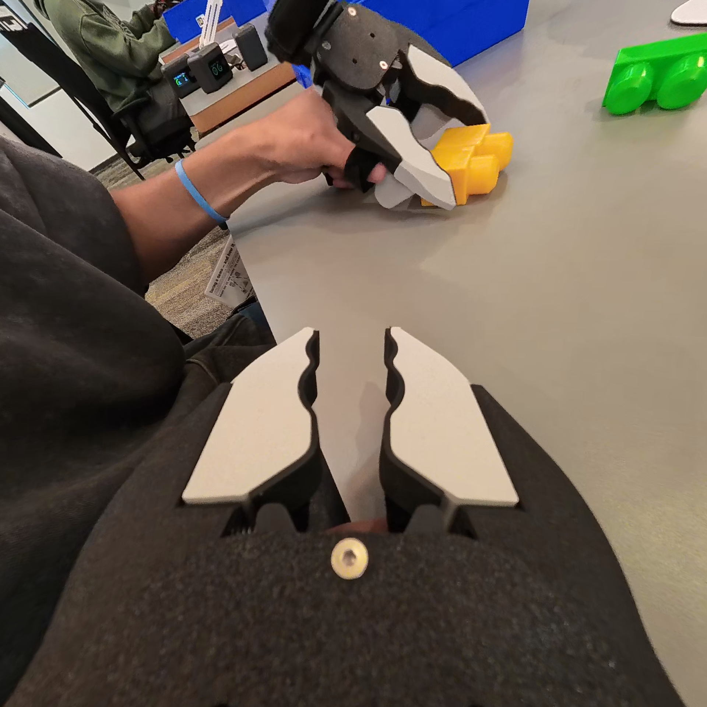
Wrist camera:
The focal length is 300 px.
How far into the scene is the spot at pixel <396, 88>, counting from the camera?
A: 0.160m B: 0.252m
B

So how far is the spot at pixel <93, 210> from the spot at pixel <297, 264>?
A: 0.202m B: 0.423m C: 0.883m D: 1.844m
A

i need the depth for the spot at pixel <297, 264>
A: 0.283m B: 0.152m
A

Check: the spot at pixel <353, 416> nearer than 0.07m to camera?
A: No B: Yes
A

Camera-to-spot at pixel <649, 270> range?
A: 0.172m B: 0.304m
A

